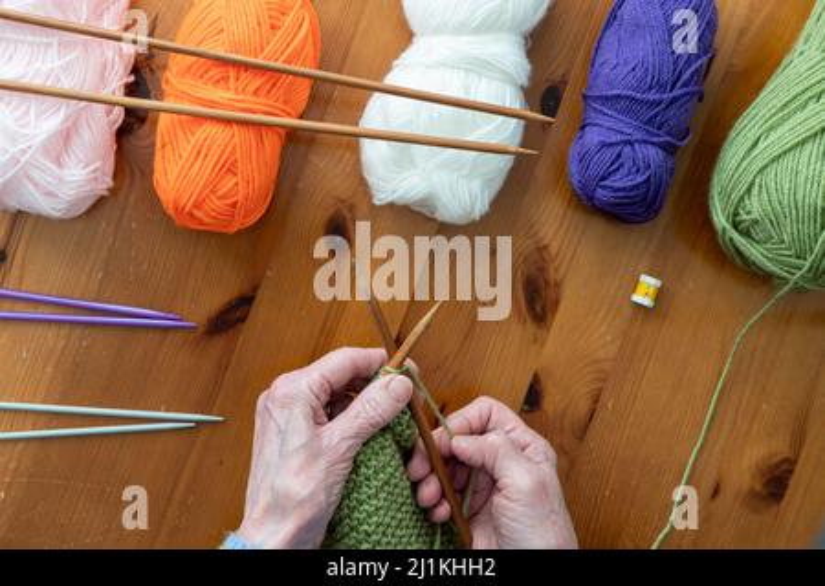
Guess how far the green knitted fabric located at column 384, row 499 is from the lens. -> 81.5 centimeters
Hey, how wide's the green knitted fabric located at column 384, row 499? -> 10.0 centimeters
